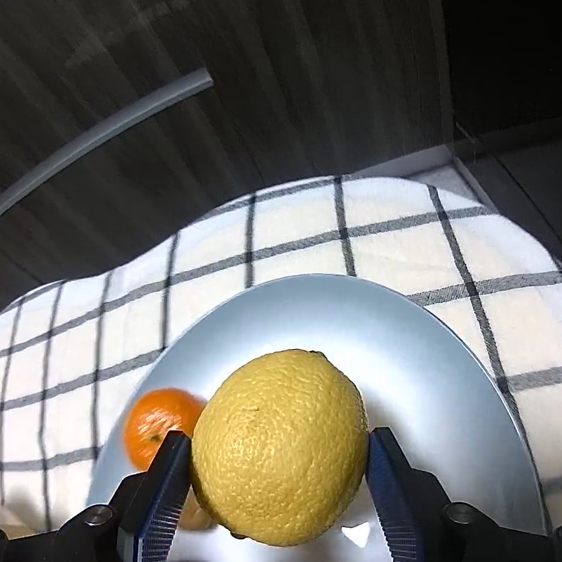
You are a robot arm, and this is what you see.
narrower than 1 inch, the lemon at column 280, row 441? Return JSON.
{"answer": false}
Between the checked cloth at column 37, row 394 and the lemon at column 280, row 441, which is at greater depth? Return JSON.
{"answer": "checked cloth"}
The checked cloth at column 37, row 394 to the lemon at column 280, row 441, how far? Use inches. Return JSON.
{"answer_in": 10.3}
